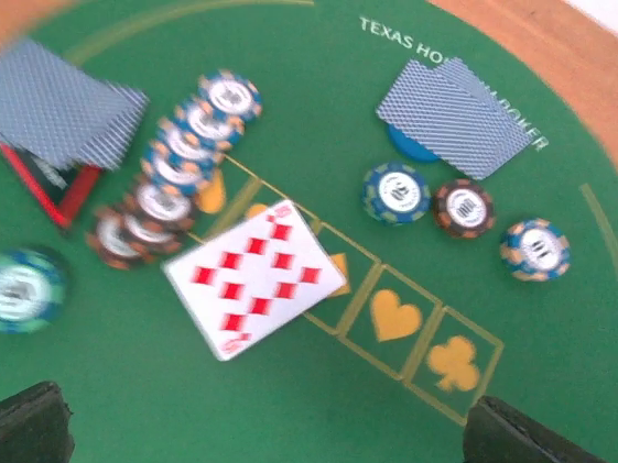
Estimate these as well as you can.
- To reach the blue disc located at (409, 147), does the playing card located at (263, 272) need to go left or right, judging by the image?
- right
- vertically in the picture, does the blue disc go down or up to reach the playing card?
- down
